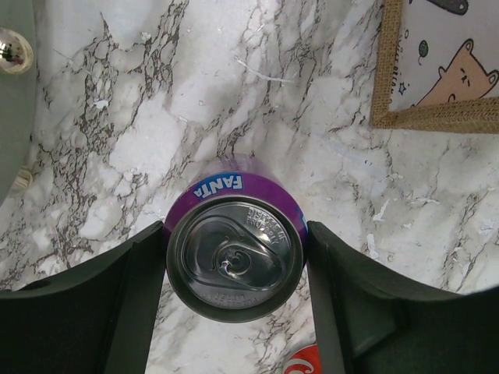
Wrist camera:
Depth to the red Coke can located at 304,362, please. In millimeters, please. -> 241mm
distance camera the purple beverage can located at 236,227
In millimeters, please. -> 121mm
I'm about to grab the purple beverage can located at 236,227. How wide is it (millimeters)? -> 61mm
